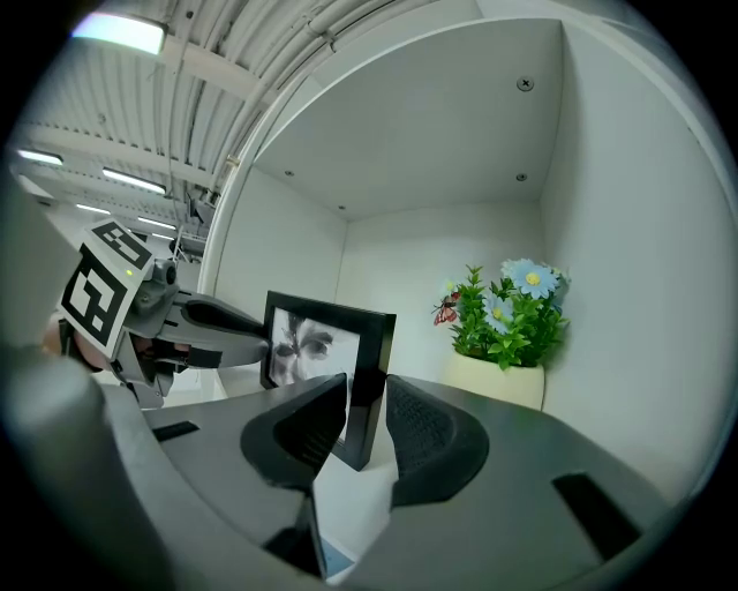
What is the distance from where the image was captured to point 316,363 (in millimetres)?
128

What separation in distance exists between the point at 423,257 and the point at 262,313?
0.293 m

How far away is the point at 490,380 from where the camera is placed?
5.01 inches

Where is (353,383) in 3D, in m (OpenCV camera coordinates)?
(-0.010, 0.063, 0.110)

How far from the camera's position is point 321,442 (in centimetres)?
7.5

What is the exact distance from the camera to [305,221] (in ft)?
1.043

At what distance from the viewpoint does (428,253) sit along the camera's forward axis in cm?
28.5

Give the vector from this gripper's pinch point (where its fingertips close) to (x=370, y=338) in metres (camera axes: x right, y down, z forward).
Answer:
(0.008, -0.023, 0.001)

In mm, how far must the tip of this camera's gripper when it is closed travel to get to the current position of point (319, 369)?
37

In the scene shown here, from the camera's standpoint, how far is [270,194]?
0.831ft

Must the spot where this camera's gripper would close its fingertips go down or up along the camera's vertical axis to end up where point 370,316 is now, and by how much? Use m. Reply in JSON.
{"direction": "up", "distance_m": 0.037}

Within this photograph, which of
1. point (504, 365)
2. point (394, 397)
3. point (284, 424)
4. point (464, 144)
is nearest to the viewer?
point (284, 424)

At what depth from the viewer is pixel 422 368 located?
26.3cm

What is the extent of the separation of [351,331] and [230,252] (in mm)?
237

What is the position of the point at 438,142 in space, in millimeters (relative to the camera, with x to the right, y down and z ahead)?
(80, -169, 153)

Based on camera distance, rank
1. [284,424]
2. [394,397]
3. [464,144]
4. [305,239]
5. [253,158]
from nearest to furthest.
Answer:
[284,424]
[394,397]
[464,144]
[253,158]
[305,239]

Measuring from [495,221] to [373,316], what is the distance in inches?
10.15

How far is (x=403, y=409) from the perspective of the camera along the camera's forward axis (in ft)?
0.286

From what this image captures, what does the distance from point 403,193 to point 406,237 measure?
0.262ft

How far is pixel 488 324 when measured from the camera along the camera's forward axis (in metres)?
0.139

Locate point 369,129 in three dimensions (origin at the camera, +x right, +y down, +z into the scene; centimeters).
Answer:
(0.1, -18.1, 15.3)

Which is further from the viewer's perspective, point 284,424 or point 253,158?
point 253,158

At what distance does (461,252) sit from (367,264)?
0.185 m

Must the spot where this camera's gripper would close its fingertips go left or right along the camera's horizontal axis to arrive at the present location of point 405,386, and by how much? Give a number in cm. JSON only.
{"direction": "right", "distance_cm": 2.8}

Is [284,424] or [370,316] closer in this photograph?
[284,424]

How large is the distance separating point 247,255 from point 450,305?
0.295 m

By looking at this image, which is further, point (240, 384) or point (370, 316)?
point (240, 384)
